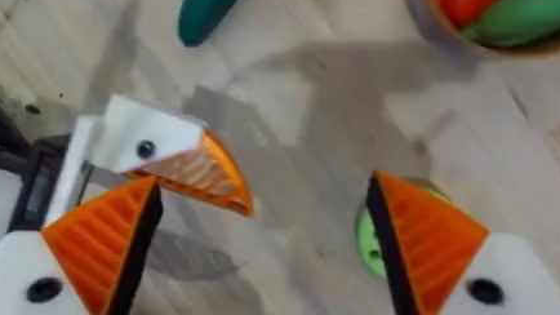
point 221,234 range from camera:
44.0 cm
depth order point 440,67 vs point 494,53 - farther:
point 440,67
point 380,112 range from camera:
41.0 cm
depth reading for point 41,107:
42.6 cm
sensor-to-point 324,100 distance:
41.0 cm
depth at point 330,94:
40.9 cm
